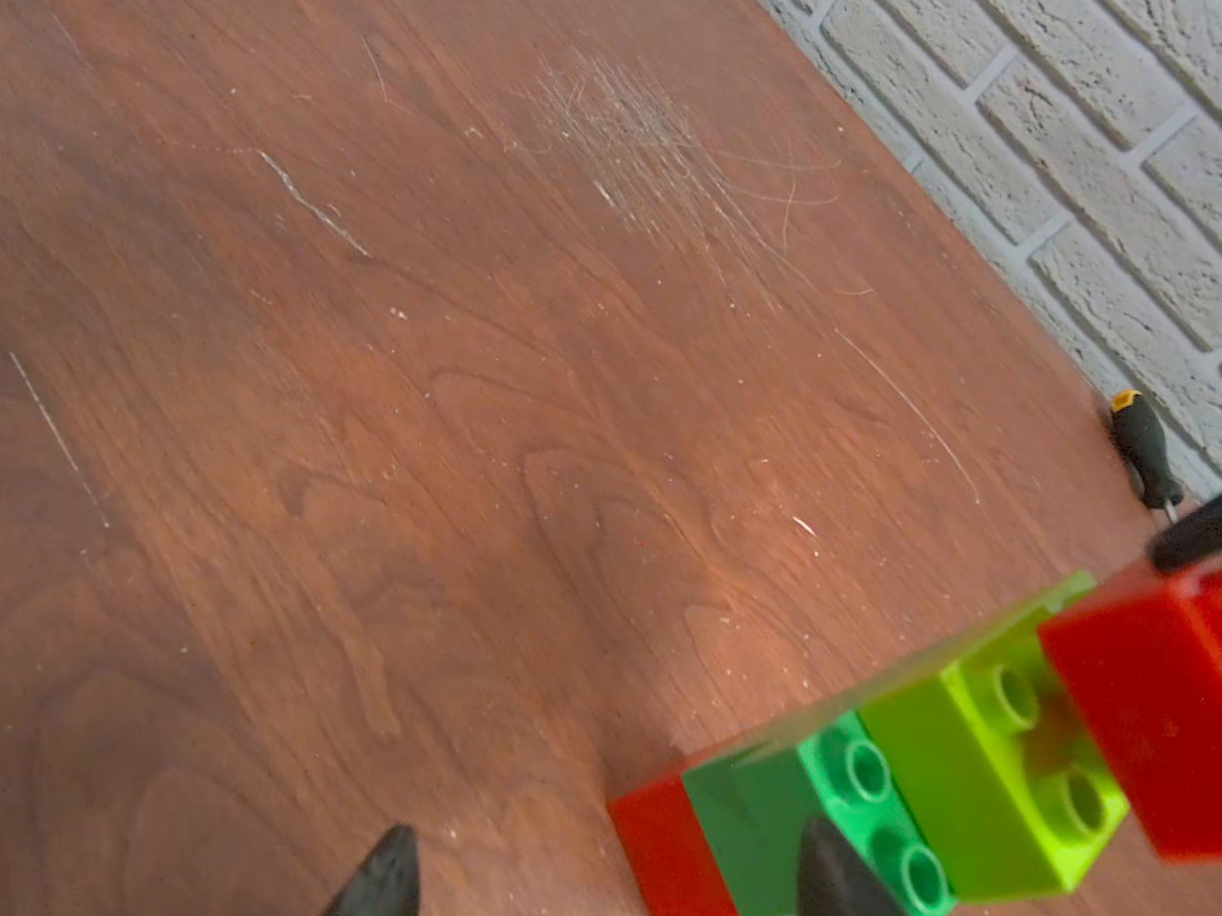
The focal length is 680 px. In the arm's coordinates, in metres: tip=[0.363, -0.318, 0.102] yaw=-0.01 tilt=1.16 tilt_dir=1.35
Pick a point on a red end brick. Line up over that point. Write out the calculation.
Red end brick: at (673, 865)
Where the gripper would land: (454, 903)
Error right in the image ~ 0.047 m
Error up in the image ~ 0.007 m
Image right, in the arm's axes = (cos(yaw), sin(yaw)) = (cos(-0.01), sin(-0.01)) = (1.000, -0.010)
Image up, in the arm's axes = (-sin(yaw), cos(yaw)) = (0.010, 1.000)
Move = error right * image right + error up * image up = 0.047 * (1.000, -0.010) + 0.007 * (0.010, 1.000) = (0.047, 0.007) m
New position = tip + move = (0.363, -0.318) + (0.047, 0.007) = (0.410, -0.311) m
Distance to move = sqrt(0.047**2 + 0.007**2) = 0.048 m
Already lined up (within 0.02 m)? 0.048 >= 0.02, so no
